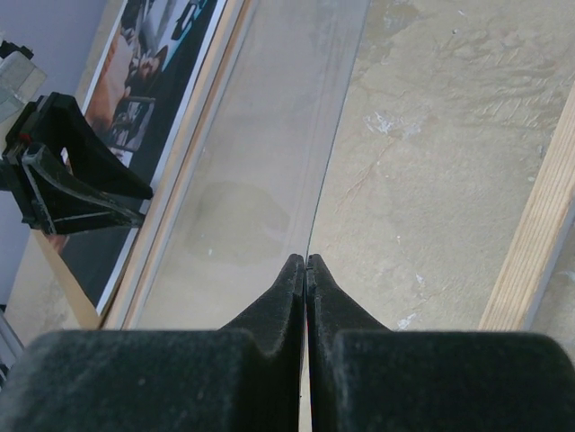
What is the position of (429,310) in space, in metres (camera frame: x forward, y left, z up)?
(0.211, -0.079, -0.053)

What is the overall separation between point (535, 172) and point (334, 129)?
0.453 ft

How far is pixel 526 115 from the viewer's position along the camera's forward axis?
20.0 cm

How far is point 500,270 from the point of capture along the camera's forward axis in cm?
18.7

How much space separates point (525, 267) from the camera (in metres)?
0.176

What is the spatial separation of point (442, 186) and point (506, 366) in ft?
0.677

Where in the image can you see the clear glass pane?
(317,180)

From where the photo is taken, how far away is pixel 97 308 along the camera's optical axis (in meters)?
0.451

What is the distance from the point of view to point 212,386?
0.104ft

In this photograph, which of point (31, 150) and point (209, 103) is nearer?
point (31, 150)

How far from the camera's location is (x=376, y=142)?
25.9 centimetres

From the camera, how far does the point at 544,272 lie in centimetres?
16.9

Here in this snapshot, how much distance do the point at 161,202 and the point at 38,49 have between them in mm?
457

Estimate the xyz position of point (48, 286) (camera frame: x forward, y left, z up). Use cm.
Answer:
(57.0, 34.1, -10.1)

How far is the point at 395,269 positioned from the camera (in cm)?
23.0

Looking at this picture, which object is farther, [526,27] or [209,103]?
[209,103]

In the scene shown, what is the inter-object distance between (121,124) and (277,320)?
0.501 metres

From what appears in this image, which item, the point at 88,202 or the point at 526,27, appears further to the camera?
the point at 88,202
